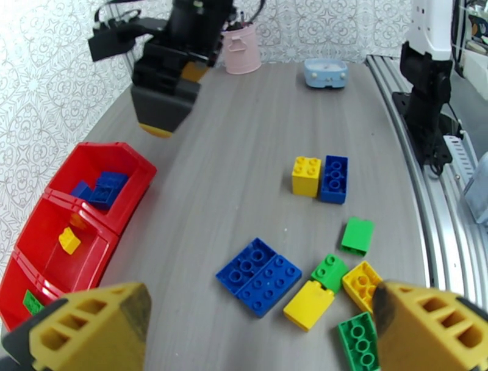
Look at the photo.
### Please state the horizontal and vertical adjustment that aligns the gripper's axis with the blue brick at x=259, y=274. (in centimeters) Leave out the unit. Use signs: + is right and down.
[0.3, 11.6]

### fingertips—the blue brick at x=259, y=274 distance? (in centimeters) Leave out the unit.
16.5

